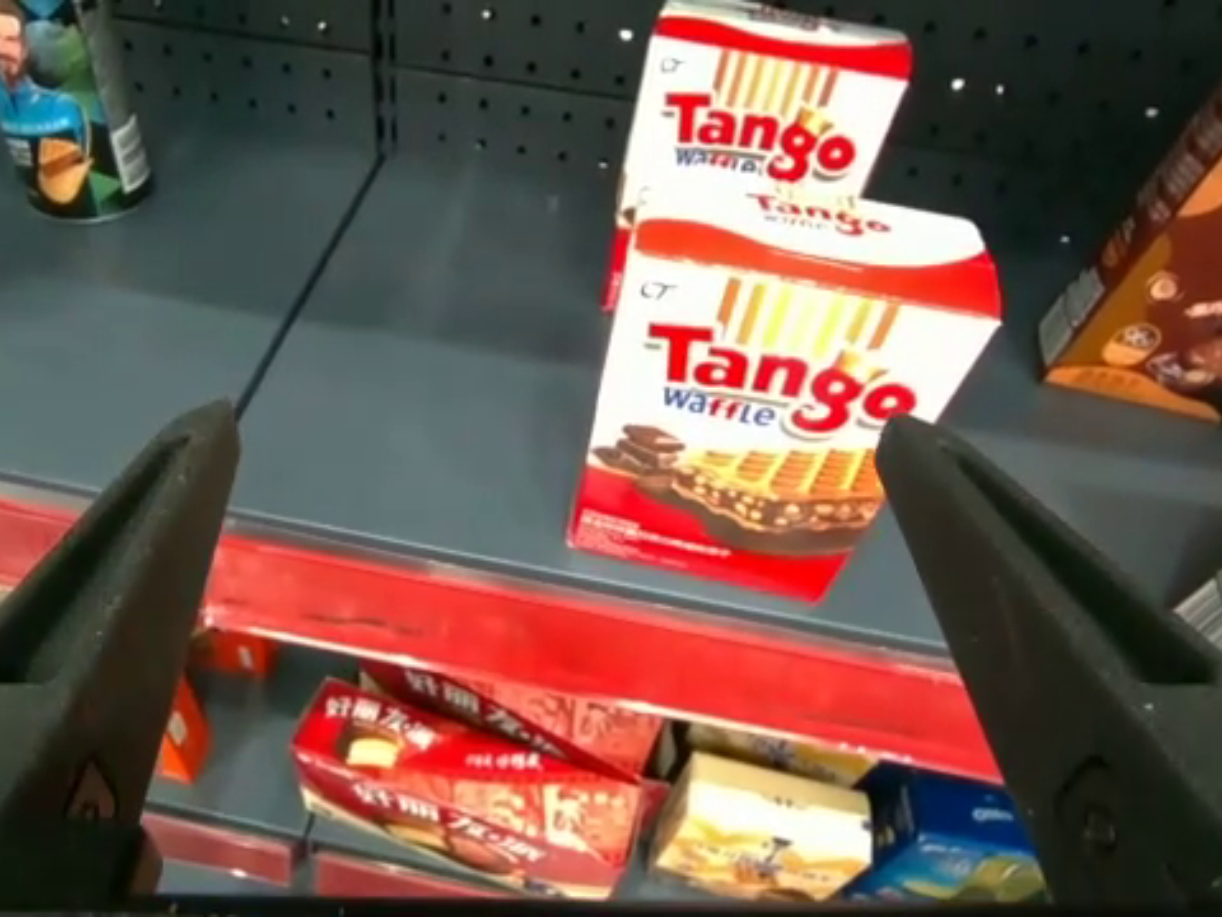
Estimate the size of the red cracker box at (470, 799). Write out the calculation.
Physical span ≈ 24.6 cm
Endpoints: (295, 736), (626, 855)
Apparent span = √((626 − 295)² + (855 − 736)²) = 352 px
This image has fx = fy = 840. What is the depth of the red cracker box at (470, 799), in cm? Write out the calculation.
Distance from the camera = focal length × physical span ÷ apparent span = 840 × 24.6 ÷ 352 = 58.7 cm
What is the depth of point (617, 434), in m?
0.278
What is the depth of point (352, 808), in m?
0.637
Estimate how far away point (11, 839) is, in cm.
6.1
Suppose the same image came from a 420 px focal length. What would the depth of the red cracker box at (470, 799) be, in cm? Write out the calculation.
Distance from the camera = focal length × physical span ÷ apparent span = 420 × 24.6 ÷ 352 = 29.4 cm
